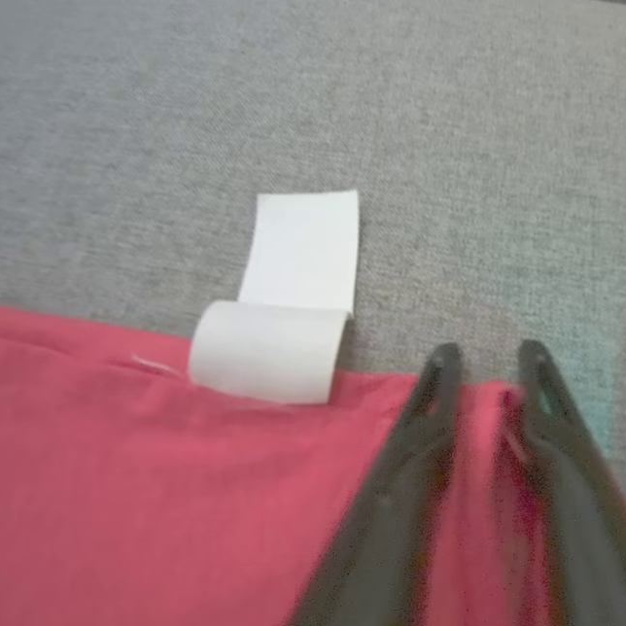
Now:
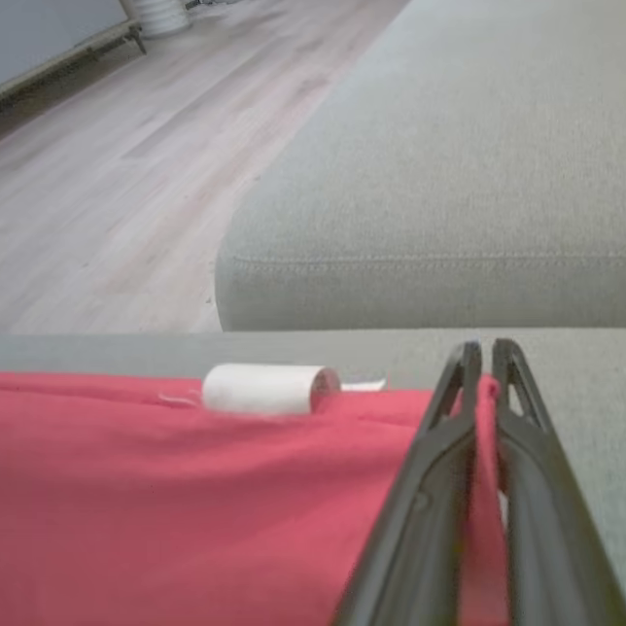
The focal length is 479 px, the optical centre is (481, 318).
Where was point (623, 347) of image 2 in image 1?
[622, 8]
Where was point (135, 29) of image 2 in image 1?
out of view
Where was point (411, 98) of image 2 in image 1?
out of view
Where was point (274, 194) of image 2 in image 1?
out of view
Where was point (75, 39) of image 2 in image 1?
out of view
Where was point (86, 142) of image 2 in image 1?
out of view
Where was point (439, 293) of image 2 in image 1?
out of view
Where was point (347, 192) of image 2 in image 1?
out of view
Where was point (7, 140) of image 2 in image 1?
out of view
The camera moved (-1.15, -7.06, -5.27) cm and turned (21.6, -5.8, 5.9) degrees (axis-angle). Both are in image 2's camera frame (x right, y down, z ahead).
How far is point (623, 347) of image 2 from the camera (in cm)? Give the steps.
Same point in image 1: (622, 8)
Lens distortion: small
Corrected for the turn = (622, 8) rotated by (-21.6, 5.8, -5.9) degrees = (630, 204)
Disparity in y = 204 − 347 = -143 px
Pixels from centre = 204 − 318 = -114 px
Depth = (focal length × move down − pixels from centre × move ahead) ÷ disparity = (479 × (-7.06) − (-114) × (-5.27)) ÷ (-143) = (-3381.74 − 600.78) ÷ (-143) = -3982.52 ÷ (-143) = 27.8 cm
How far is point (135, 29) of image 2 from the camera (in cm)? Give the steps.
Same point in image 1: out of view, so can't triangulate
Depth by eye ≈ 232.3 cm
